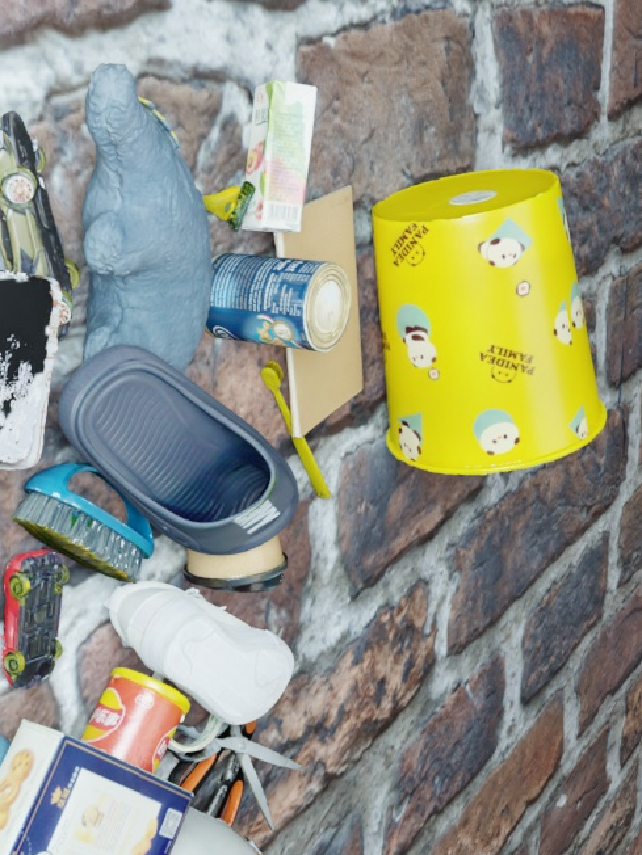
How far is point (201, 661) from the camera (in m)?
0.996
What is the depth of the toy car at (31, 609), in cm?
90.0
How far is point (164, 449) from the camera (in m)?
0.854
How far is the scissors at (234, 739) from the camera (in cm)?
117.8
